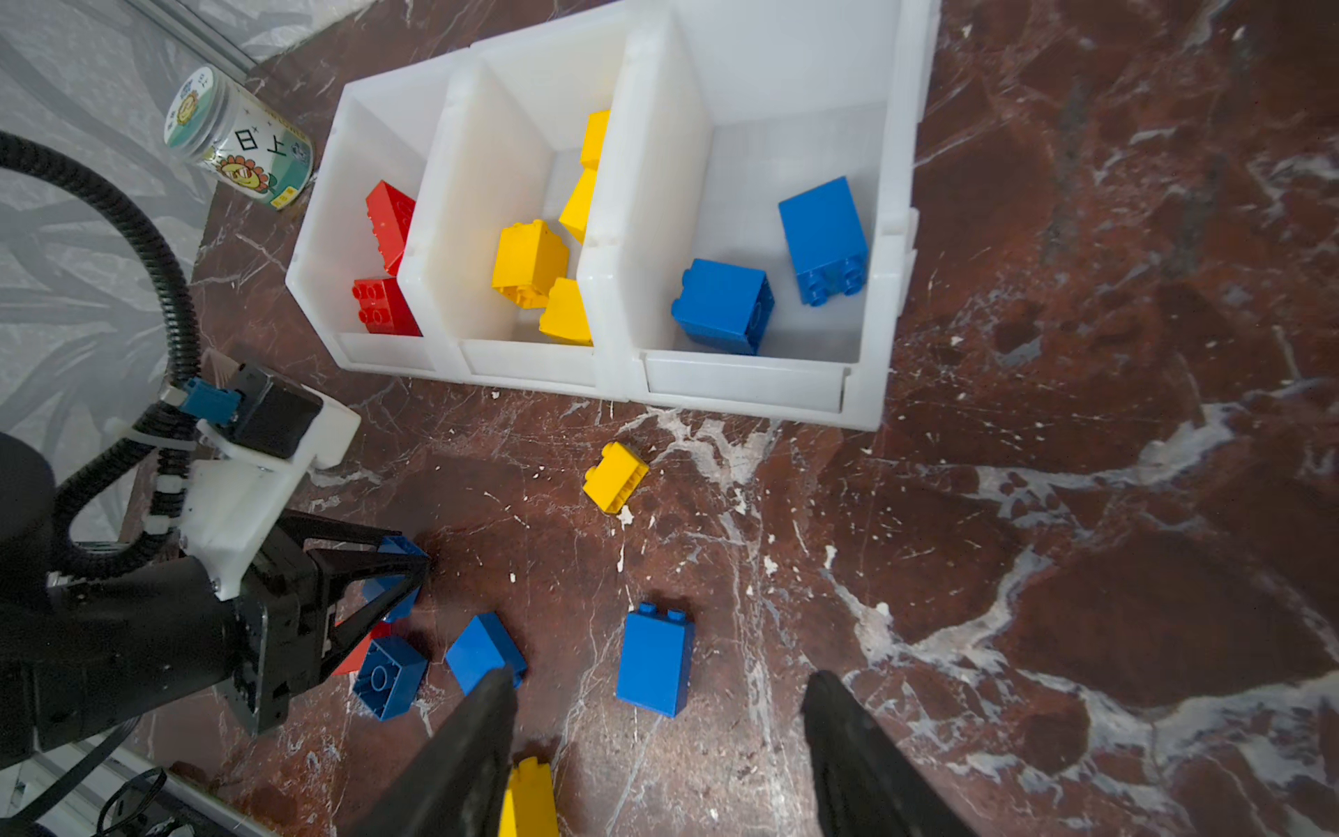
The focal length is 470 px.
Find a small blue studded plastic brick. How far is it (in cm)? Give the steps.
Pixel: (722, 306)
Opposite edges: (682, 289), (768, 320)
Apparent size = sqrt((768 - 682)^2 + (320 - 289)^2) = 91 px
Real size ≈ 4.6 cm
Distance from the camera = focal length * real size / apparent size = 470 * 4.6 / 91 = 23.8 cm
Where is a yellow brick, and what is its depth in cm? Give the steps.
Pixel: (611, 480)
Opposite edges: (595, 502), (631, 452)
Apparent size = sqrt((631 - 595)^2 + (502 - 452)^2) = 62 px
Real size ≈ 3.2 cm
Distance from the camera = focal length * real size / apparent size = 470 * 3.2 / 62 = 24.3 cm
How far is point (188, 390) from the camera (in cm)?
18.5
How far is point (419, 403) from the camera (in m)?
0.353
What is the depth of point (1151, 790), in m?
0.165
